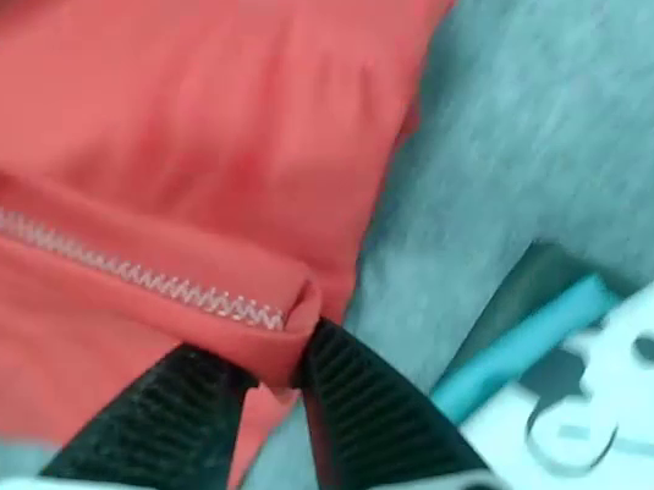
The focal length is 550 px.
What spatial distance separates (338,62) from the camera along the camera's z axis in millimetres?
171

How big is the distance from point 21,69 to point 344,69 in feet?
0.335

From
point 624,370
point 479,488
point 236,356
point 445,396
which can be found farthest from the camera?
point 445,396

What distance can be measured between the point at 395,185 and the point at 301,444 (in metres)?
0.109

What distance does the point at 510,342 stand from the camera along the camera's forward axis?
0.632ft

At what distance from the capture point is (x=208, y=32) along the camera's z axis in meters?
0.173

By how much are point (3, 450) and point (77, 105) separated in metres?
0.140

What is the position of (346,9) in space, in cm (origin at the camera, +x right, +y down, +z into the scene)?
(0.6, -7.2, 16.9)

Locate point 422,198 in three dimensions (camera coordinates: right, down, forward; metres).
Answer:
(0.034, -0.017, 0.199)

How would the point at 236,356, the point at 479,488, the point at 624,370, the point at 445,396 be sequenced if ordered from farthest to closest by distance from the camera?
1. the point at 445,396
2. the point at 624,370
3. the point at 236,356
4. the point at 479,488

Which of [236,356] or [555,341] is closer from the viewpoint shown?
[236,356]

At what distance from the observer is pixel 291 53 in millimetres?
173

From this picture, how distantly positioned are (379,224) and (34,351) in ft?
0.430

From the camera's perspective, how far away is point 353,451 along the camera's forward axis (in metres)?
0.090

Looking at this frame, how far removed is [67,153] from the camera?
6.77 inches

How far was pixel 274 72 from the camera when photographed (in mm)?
174

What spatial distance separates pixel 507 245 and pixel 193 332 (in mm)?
128

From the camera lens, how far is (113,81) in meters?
0.172

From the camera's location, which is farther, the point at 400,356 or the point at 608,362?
the point at 400,356

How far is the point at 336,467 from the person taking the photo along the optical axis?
8.8cm

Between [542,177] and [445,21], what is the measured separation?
0.064 metres

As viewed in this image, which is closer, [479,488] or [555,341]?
[479,488]

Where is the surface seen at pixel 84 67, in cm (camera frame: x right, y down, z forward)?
(-7.6, -5.6, 17.2)
